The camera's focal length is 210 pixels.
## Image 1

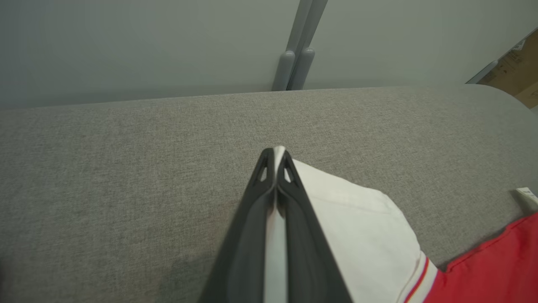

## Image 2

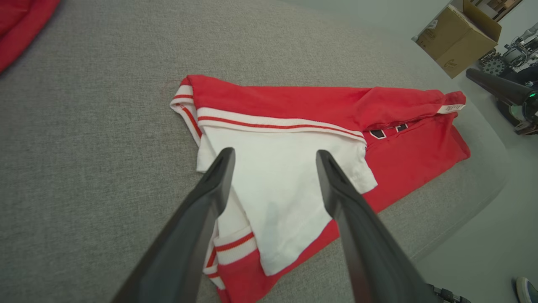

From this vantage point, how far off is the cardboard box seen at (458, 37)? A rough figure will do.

~88 cm

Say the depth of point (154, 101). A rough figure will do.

~16 cm

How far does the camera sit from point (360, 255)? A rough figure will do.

~6 cm

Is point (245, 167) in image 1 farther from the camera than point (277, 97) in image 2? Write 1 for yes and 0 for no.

0

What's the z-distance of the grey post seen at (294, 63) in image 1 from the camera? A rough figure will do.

~46 cm

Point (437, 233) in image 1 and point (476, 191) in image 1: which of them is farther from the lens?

point (476, 191) in image 1

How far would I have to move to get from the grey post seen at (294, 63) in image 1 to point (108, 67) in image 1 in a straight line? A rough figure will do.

~36 cm

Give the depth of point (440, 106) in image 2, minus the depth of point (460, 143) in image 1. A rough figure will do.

6 cm

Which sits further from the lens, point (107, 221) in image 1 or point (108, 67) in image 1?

point (108, 67) in image 1

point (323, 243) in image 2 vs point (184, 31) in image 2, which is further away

point (184, 31) in image 2

